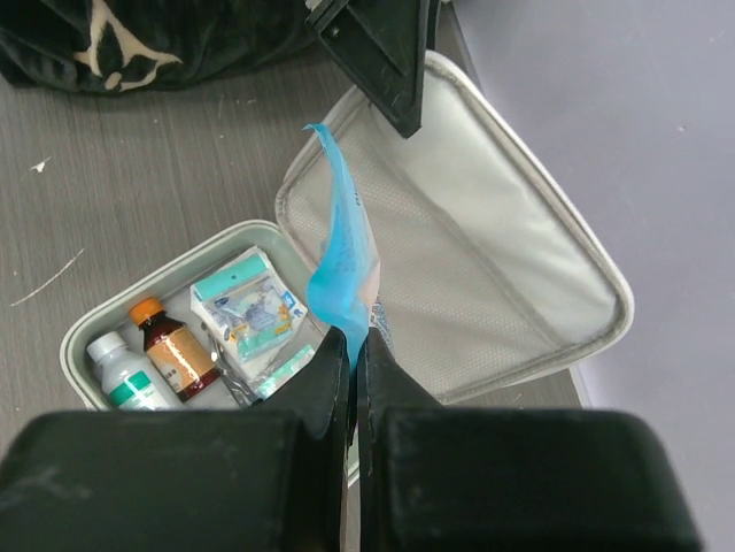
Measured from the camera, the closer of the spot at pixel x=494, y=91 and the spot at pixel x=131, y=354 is the spot at pixel x=131, y=354.
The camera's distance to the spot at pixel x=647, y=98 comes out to 52.0 cm.
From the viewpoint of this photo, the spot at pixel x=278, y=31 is 50.4 cm away.
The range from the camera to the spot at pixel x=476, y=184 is 30.5 cm.
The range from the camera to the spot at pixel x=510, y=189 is 29.7 cm.
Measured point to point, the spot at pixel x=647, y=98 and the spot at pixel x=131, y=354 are 62.0 cm apart.
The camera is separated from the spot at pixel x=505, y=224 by 31.4 cm.
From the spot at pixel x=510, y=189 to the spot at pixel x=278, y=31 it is 35.8 cm.
